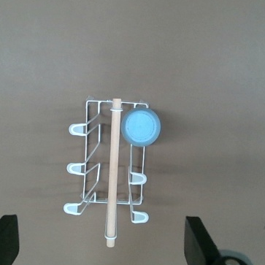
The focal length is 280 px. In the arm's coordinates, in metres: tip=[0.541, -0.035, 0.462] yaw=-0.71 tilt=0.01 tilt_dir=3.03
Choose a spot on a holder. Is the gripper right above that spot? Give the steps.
Holder: pixel (113, 167)
Where the gripper would land: (114, 147)
Error right in the picture ≈ -0.003 m
Error up in the picture ≈ -0.033 m
Picture right, in the arm's axes = (cos(yaw), sin(yaw)) = (cos(-0.71), sin(-0.71)) = (0.758, -0.652)
Picture up, in the arm's axes = (-sin(yaw), cos(yaw)) = (0.652, 0.758)
Move = error right × picture right + error up × picture up = -0.003 × (0.758, -0.652) + (-0.033) × (0.652, 0.758) = (-0.024, -0.023) m
Target = tip + move = (0.541, -0.035) + (-0.024, -0.023) = (0.517, -0.058) m
Distance to move = √((-0.024)² + (-0.023)²) = 0.033 m
Lined up (within 0.02 m)? 0.033 ≥ 0.02, so no
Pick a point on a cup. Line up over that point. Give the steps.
Cup: pixel (141, 127)
Where the gripper would land: (114, 147)
Error right in the picture ≈ 0.044 m
Error up in the picture ≈ 0.031 m
Picture right, in the arm's axes = (cos(yaw), sin(yaw)) = (cos(-0.71), sin(-0.71)) = (0.758, -0.652)
Picture up, in the arm's axes = (-sin(yaw), cos(yaw)) = (0.652, 0.758)
Move = error right × picture right + error up × picture up = 0.044 × (0.758, -0.652) + 0.031 × (0.652, 0.758) = (0.054, -0.005) m
Target = tip + move = (0.541, -0.035) + (0.054, -0.005) = (0.595, -0.040) m
Distance to move = √(0.054² + (-0.005)²) = 0.054 m
Lined up to begin with (within 0.02 m)? 0.054 ≥ 0.02, so no
